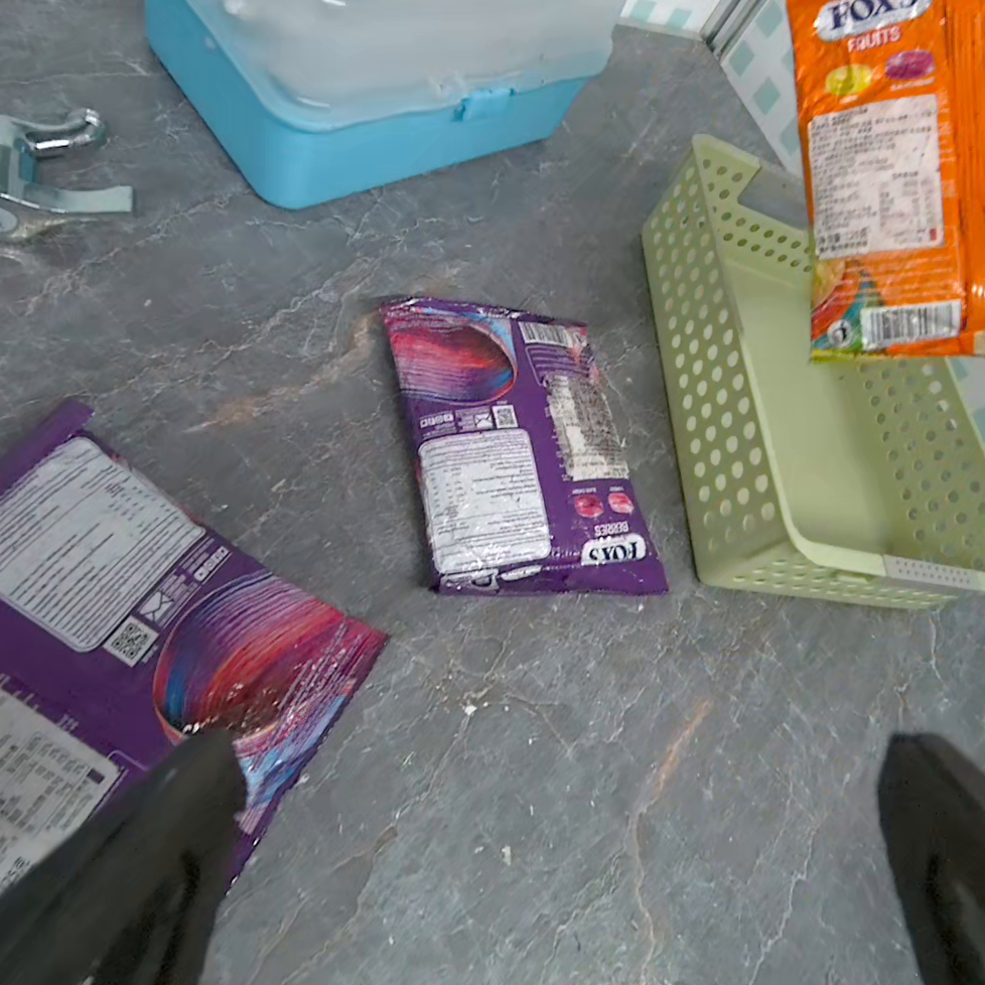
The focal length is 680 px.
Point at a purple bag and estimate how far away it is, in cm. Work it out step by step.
Location: (535, 523)
Edge pixels: (497, 307), (552, 591)
Apparent span = √((552 − 497)² + (591 − 307)²) = 289 px
Physical span ≈ 15.3 cm
Distance = focal length × physical span / apparent span = 680 × 15.3 / 289 = 36.0 cm
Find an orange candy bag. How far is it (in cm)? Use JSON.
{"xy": [965, 48], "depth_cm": 27.0}
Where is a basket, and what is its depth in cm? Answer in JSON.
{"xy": [837, 480], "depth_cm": 49.4}
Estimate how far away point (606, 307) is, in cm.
47.3
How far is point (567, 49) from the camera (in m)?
0.441
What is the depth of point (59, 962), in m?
0.065
